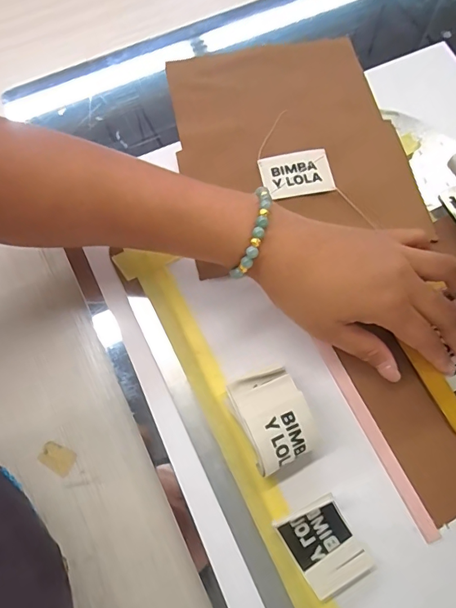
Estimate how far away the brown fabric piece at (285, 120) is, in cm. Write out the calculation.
Edge pixels: (176, 157), (407, 158)
Real size ≈ 19.9 cm
Apparent size = sqrt((407 - 176)^2 + (158 - 157)^2) = 231 px
Focal length ≈ 440 px
Distance from the camera = focal length * real size / apparent size = 440 * 19.9 / 231 = 37.9 cm
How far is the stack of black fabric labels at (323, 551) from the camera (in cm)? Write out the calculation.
Edge pixels: (302, 510), (349, 586)
Real size ≈ 5.6 cm
Apparent size = sqrt((349 - 302)^2 + (586 - 510)^2) = 89 px
Distance from the camera = focal length * real size / apparent size = 440 * 5.6 / 89 = 27.7 cm
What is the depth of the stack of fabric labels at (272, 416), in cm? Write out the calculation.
Edge pixels: (253, 374), (293, 461)
Real size ≈ 6.4 cm
Apparent size = sqrt((293 - 253)^2 + (461 - 374)^2) = 96 px
Distance from the camera = focal length * real size / apparent size = 440 * 6.4 / 96 = 29.3 cm
